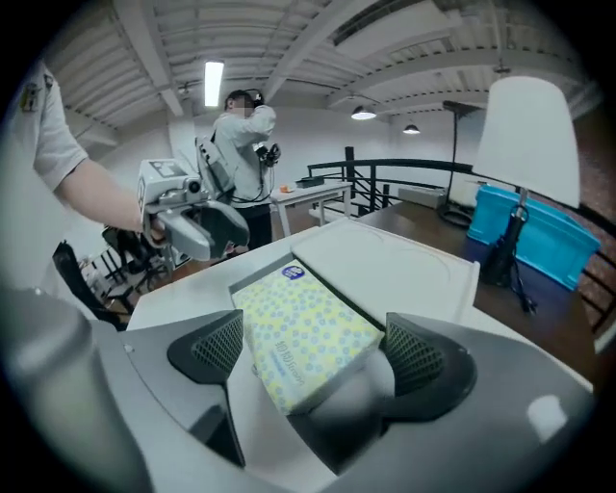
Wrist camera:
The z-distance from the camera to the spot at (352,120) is 325.0 centimetres.
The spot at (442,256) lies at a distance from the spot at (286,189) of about 124.5 centimetres.
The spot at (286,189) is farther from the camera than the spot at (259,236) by 20.5 centimetres.
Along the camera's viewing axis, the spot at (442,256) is 16.4 centimetres out.
